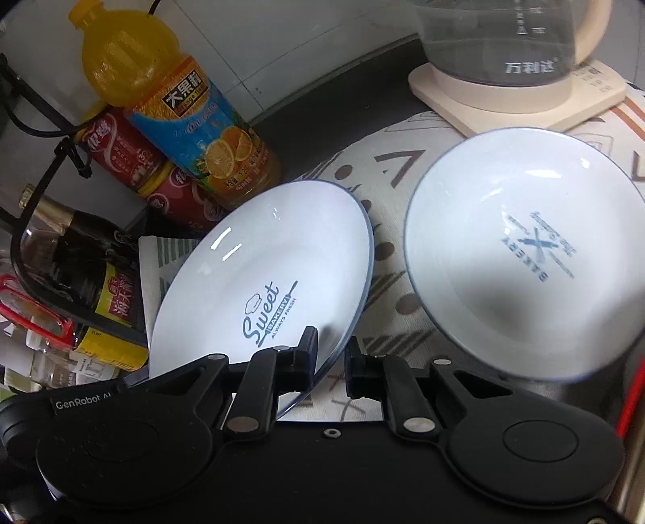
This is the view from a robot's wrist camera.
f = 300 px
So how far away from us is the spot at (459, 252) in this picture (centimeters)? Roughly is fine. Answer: Around 18 cm
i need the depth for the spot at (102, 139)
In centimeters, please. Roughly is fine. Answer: Around 20 cm
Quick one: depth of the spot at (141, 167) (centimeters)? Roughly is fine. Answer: Around 24 cm
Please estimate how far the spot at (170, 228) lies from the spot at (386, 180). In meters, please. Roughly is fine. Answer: Around 0.23 m
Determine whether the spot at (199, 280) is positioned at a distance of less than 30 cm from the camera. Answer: Yes
